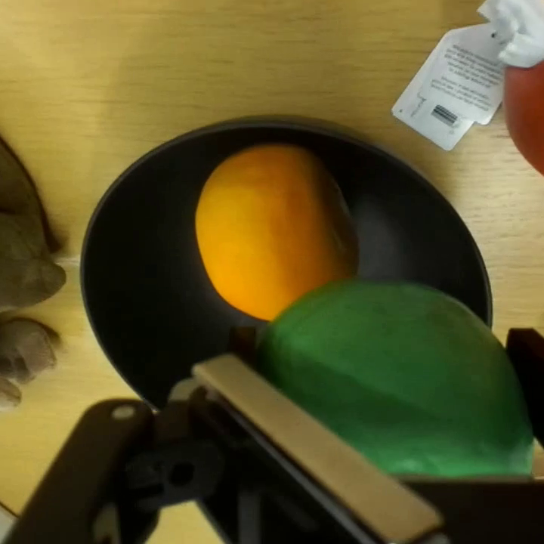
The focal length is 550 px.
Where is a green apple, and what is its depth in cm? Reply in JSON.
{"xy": [399, 385], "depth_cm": 12.2}
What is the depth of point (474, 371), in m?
0.13
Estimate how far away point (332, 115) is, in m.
0.25
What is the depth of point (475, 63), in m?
0.22
